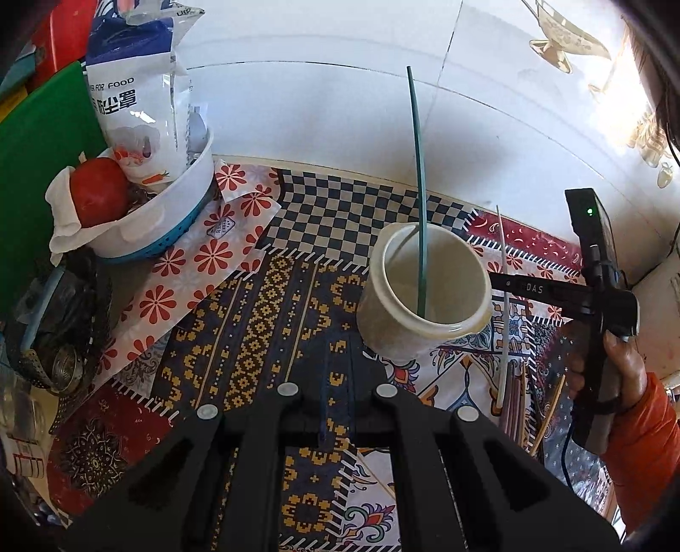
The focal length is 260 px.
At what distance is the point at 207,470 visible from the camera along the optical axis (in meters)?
0.04

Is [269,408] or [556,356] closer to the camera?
[269,408]

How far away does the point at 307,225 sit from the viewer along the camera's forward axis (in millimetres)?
294

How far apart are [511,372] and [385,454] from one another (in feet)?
0.52

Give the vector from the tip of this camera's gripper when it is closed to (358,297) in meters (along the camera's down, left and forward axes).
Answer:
(-0.011, -0.017, 0.123)

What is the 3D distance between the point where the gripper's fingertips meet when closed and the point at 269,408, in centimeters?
6.6

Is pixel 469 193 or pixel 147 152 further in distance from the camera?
pixel 469 193

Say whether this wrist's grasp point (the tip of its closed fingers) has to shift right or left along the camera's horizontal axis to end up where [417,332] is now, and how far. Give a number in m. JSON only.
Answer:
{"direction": "right", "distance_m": 0.046}

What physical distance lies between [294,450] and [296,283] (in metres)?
0.16

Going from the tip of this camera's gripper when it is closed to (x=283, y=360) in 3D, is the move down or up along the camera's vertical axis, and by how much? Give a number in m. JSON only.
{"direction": "down", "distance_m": 0.040}

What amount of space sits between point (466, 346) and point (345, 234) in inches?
7.01

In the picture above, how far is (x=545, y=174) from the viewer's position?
221 mm

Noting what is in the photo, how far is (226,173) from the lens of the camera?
0.24 meters

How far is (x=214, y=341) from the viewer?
0.699 feet

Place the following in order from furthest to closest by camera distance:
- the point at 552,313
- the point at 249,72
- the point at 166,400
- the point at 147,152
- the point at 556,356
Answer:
the point at 552,313, the point at 556,356, the point at 249,72, the point at 166,400, the point at 147,152

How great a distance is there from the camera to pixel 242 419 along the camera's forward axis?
66mm

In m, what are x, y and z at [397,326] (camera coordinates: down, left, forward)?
(0.033, -0.035, 0.156)

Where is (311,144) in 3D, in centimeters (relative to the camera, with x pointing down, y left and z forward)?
(-14.5, 3.2, 26.8)

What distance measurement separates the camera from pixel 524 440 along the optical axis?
18.2 centimetres

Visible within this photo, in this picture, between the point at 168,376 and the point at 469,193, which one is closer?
the point at 168,376

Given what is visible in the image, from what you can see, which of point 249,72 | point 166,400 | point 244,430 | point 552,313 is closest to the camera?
point 244,430

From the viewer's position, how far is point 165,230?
0.646 feet

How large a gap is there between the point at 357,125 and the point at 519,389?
1.078 feet

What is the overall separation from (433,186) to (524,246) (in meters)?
0.17

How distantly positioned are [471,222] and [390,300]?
0.21 meters

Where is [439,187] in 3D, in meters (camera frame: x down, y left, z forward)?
(-0.102, -0.117, 0.282)

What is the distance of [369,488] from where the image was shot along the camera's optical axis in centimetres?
15.9
